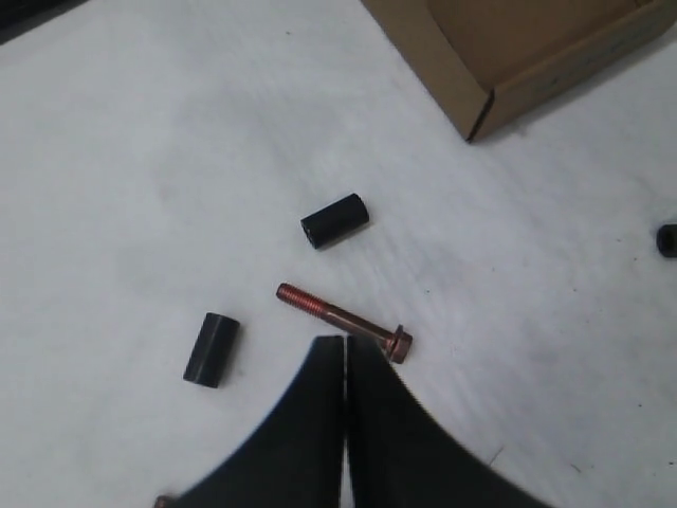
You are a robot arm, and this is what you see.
Measured in 3D, the distance from the point at (560, 96) to the point at (380, 101) is 4.2 inches.
The point at (144, 234) appears at a camera distance of 11.1 inches.
The range from the camera to the point at (217, 34) is 12.5 inches.
Of the point at (559, 406) and the point at (560, 96), the one farther from the camera is the point at (560, 96).
In this image, the depth of the point at (595, 275) is roughly 11.1 inches.
The depth at the point at (380, 101) is 12.2 inches.
The point at (72, 130) sits 11.7 inches from the camera.
